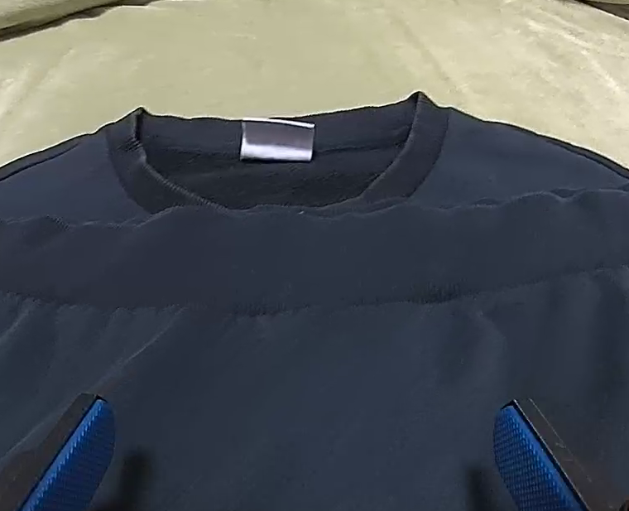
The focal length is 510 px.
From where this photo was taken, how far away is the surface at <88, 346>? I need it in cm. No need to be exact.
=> approx. 18 cm
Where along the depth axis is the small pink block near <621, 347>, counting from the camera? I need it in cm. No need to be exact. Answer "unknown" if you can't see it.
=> unknown
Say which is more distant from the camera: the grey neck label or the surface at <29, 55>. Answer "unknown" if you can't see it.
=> the surface at <29, 55>
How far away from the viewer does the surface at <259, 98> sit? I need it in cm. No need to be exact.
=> approx. 31 cm
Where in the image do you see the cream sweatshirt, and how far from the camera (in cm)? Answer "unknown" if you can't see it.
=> unknown
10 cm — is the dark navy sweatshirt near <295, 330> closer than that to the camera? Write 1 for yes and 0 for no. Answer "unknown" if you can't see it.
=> 0
